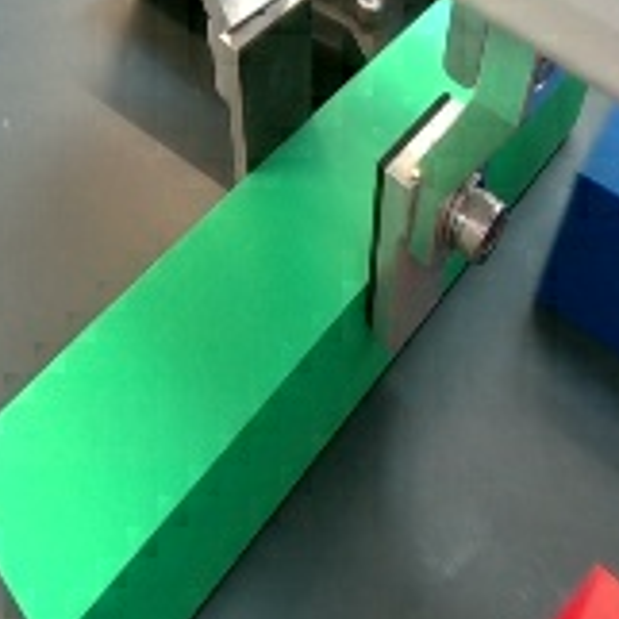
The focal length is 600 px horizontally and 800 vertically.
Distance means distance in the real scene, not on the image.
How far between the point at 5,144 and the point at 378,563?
0.168m

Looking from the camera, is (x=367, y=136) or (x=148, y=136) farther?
(x=148, y=136)

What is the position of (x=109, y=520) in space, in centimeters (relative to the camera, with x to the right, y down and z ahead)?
(-3.8, 3.0, 11.1)

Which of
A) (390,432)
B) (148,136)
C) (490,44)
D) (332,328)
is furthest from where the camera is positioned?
(148,136)

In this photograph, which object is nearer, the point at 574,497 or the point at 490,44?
the point at 490,44

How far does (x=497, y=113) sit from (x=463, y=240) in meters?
0.019

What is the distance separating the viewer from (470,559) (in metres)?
0.140

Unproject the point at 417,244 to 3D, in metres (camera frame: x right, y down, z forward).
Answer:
(0.022, -0.010, 0.125)

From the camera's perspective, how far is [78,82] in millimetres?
228

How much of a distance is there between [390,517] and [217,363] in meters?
0.052

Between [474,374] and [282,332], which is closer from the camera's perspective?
[282,332]

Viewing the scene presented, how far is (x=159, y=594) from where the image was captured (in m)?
0.121

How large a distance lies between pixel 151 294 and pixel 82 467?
3.4 cm

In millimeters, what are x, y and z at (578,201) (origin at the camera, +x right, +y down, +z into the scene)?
(68, -20, 154)

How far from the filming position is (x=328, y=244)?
14.4cm

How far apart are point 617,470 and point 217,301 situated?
0.106 m

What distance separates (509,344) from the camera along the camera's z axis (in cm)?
17.1

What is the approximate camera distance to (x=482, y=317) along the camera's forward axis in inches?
6.91

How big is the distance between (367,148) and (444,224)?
1.81 inches

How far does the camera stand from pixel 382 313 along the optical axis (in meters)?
0.140

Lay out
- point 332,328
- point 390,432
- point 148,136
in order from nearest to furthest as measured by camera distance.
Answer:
point 332,328, point 390,432, point 148,136

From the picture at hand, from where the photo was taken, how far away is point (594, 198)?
0.494ft

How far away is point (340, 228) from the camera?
5.76 inches
